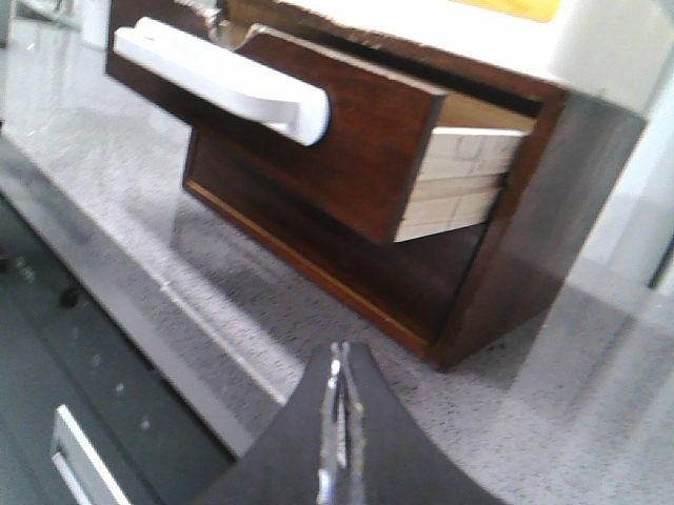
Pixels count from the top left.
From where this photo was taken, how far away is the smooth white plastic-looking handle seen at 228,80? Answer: 28.8 centimeters
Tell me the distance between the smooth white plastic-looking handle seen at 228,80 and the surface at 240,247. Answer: 21.2 centimeters
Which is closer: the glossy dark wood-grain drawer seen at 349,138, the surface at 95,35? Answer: the glossy dark wood-grain drawer seen at 349,138
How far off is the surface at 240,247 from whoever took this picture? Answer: 47.5 centimeters
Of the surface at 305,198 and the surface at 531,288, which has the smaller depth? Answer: the surface at 305,198
